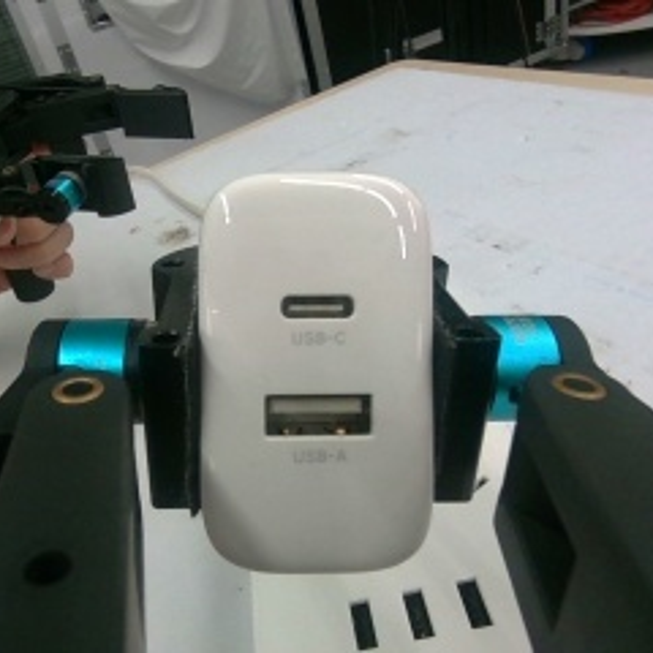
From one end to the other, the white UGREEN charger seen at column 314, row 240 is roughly 5.9 centimeters.
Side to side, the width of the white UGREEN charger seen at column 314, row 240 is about 3.4 centimeters.
